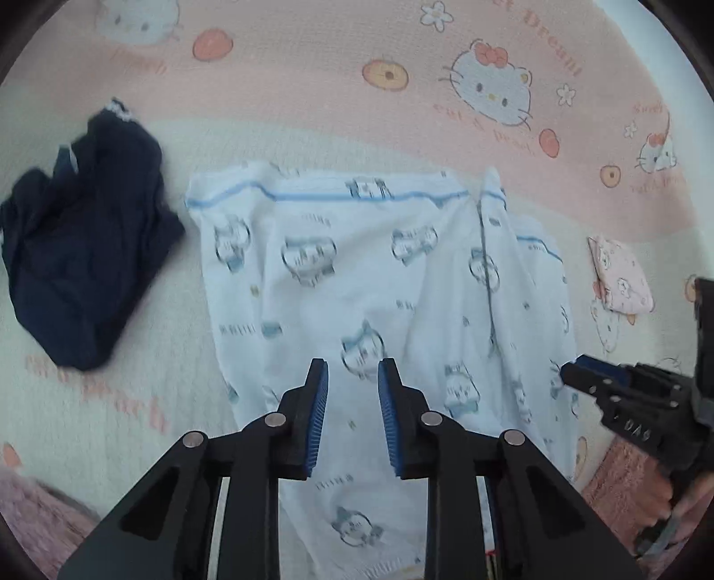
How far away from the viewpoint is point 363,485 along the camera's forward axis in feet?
0.456

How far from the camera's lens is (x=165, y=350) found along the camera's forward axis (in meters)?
0.142

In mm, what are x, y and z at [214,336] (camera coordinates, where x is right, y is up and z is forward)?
(-83, -24, 151)

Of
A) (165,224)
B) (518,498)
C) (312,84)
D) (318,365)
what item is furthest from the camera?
(312,84)

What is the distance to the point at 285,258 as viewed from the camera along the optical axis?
0.173 meters

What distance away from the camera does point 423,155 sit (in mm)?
264

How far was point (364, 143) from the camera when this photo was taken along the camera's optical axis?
246 mm

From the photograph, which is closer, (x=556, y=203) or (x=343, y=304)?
(x=343, y=304)

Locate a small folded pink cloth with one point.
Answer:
[623,277]

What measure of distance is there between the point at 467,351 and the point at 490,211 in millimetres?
121

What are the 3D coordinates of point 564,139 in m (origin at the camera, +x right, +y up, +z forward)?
(0.436, 0.321, 0.367)

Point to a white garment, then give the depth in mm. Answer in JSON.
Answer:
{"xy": [357, 268], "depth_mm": 190}

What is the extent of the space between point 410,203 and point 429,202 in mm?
20

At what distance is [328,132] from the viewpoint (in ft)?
0.786

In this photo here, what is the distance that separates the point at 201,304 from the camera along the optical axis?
0.158 metres

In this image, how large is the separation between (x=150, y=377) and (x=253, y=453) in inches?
4.97

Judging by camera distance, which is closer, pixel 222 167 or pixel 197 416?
pixel 197 416

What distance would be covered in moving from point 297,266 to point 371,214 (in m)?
0.079

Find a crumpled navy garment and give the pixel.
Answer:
[85,250]

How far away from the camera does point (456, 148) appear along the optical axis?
0.289 meters
